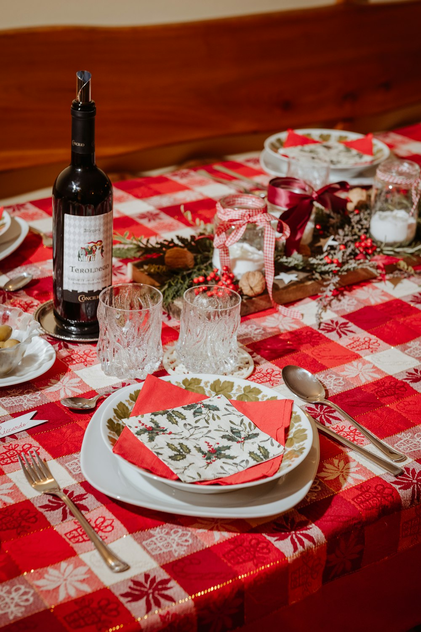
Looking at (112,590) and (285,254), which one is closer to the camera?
(112,590)

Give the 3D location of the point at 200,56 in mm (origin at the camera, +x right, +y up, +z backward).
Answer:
(-38, 997, -2465)

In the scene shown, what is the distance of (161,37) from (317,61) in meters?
0.79

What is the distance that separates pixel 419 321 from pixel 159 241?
1.79 ft

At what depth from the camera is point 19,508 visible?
68cm

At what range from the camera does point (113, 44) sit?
2236 millimetres

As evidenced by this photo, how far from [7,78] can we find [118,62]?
0.41 meters

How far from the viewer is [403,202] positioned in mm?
1304

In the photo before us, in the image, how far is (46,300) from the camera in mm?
1110

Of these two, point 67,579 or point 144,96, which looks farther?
point 144,96

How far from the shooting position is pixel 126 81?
2338mm

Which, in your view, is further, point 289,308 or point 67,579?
point 289,308

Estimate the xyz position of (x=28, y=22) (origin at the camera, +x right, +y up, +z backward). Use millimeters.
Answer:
(-612, 986, -2152)

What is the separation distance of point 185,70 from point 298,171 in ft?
4.18

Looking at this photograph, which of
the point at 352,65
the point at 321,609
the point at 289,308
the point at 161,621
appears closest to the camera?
the point at 161,621

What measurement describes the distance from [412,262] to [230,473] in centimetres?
79

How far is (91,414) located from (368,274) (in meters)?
0.66

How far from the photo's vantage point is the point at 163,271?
115 cm

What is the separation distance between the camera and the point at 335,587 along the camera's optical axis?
0.72 metres

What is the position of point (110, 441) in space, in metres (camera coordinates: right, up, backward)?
(-0.11, -0.14, -0.70)

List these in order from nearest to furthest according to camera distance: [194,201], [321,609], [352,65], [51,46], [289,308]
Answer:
[321,609] < [289,308] < [194,201] < [51,46] < [352,65]

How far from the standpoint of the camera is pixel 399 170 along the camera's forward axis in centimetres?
136

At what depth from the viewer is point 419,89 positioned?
317 centimetres
